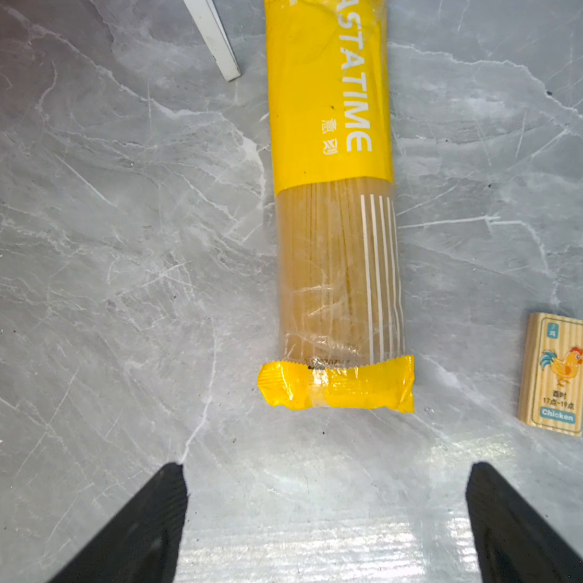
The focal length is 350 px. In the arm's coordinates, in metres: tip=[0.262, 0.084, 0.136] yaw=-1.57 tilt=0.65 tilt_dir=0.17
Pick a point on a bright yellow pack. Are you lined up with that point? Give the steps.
Bright yellow pack: pixel (345, 365)
Going straight down, the gripper lands at: (350, 412)
Offset right in the image: about -0.001 m
Offset up in the image: about 0.024 m
Image right, in the arm's axes = (cos(yaw), sin(yaw)) = (cos(-1.57), sin(-1.57)) = (0.001, -1.000)
Image up, in the arm's axes = (-sin(yaw), cos(yaw)) = (1.000, 0.001)
Move = offset right * image right + offset up * image up = -0.001 * (0.001, -1.000) + 0.024 * (1.000, 0.001) = (0.024, 0.001) m
Goal = tip + move = (0.262, 0.084) + (0.024, 0.001) = (0.286, 0.085) m
Distance to move = sqrt(0.024^2 + 0.001^2) = 0.024 m
Lined up (within 0.02 m)? 0.024 >= 0.02, so no
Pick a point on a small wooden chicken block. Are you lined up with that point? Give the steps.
Small wooden chicken block: pixel (557, 343)
Going straight down, the gripper lands at: (350, 412)
Offset right in the image: about 0.118 m
Offset up in the image: about 0.034 m
Image right, in the arm's axes = (cos(yaw), sin(yaw)) = (cos(-1.57), sin(-1.57)) = (0.001, -1.000)
Image up, in the arm's axes = (-sin(yaw), cos(yaw)) = (1.000, 0.001)
Move = offset right * image right + offset up * image up = 0.118 * (0.001, -1.000) + 0.034 * (1.000, 0.001) = (0.034, -0.118) m
Goal = tip + move = (0.262, 0.084) + (0.034, -0.118) = (0.296, -0.034) m
Distance to move = sqrt(0.034^2 + (-0.118)^2) = 0.123 m
Lined up (within 0.02 m)? 0.123 >= 0.02, so no
